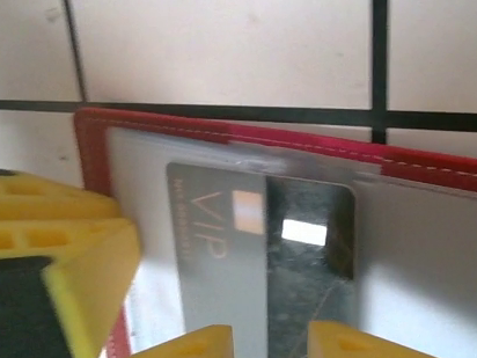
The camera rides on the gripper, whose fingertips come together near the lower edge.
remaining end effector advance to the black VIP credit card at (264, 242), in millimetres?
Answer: Approx. 28 mm
